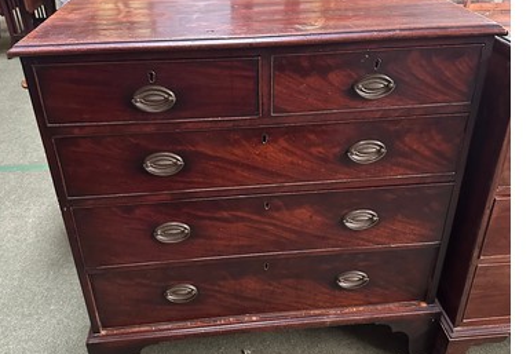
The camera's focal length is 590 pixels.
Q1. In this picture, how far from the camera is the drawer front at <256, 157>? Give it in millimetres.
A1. 1366mm

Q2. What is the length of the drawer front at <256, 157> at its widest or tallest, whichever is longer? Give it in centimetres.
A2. 91.9cm

